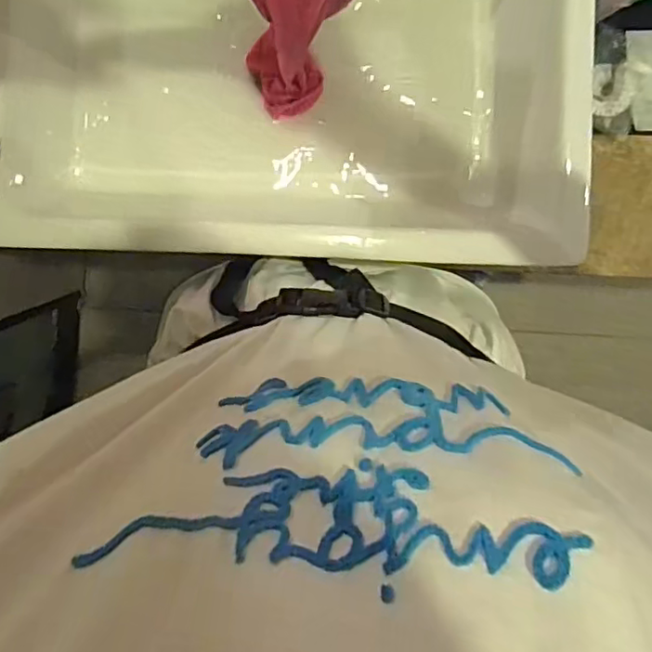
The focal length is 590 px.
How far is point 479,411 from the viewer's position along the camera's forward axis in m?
0.28

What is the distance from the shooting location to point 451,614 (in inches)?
7.30

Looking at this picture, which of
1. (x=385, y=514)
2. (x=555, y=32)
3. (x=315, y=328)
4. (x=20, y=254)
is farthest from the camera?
(x=20, y=254)

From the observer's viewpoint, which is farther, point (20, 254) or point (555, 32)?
point (20, 254)

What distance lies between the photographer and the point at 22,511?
0.24m

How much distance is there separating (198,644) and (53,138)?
1.455 ft

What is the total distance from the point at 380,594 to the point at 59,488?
140 mm

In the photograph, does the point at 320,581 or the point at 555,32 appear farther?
the point at 555,32

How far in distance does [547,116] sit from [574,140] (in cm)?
3.3

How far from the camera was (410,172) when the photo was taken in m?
0.57

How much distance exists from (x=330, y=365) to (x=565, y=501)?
0.14 meters

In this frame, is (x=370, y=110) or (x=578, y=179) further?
(x=370, y=110)

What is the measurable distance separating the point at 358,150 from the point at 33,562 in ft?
1.52

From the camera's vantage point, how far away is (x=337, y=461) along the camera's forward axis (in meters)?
0.24

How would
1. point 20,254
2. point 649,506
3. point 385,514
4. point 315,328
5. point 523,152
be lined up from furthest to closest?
point 20,254 > point 523,152 > point 315,328 > point 649,506 > point 385,514

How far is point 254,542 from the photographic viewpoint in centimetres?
20.0

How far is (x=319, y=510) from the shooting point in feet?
0.71

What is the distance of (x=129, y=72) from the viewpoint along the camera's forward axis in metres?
0.56

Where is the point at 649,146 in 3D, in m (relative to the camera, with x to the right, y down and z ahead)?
(0.337, -0.195, 0.617)

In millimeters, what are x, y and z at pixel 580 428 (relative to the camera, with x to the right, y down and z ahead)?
(123, 44, 316)

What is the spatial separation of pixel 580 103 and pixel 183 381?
385 millimetres

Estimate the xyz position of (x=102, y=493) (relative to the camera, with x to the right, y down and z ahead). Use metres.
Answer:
(-0.093, 0.065, 0.253)

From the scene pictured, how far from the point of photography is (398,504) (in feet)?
0.71
